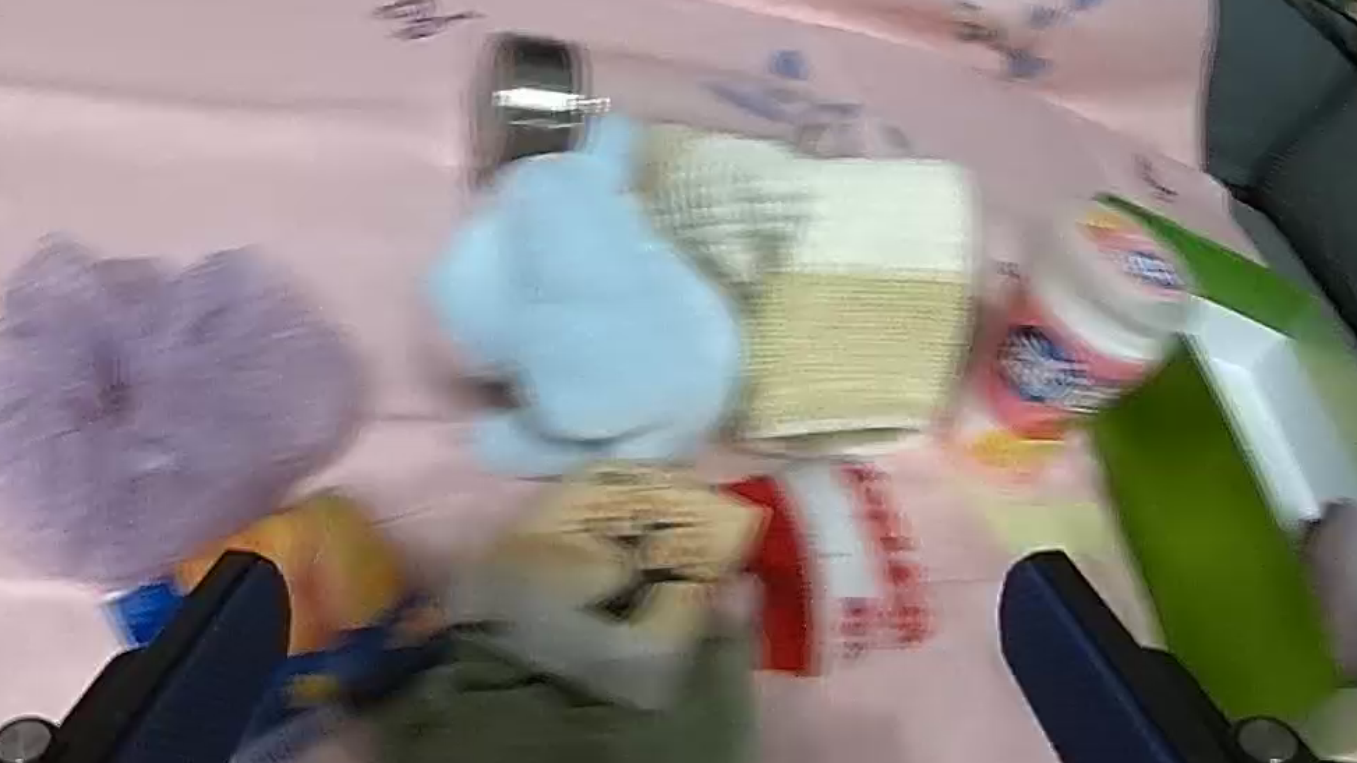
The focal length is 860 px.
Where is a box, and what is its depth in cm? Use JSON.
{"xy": [1267, 419], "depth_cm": 42.3}
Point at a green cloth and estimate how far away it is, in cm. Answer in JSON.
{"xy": [484, 734], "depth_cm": 16.5}
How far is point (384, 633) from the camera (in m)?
0.177
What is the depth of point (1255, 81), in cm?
74.6
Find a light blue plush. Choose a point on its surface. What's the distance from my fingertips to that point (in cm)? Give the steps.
Where the fingertips would meet: pixel (653, 539), depth ≈ 13.1 cm
Light blue plush: pixel (562, 293), depth ≈ 20.8 cm
Ahead = object depth - fingertip depth = 20.8 - 13.1 = 7.7 cm
Right of the fingertips ≈ -2.2 cm
Down from the fingertips ≈ -4.0 cm
Total distance = √(ahead² + right² + down²) = √(7.7² + (-2.2)² + (-4.0)²) = 9.0 cm
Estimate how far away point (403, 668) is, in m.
0.178
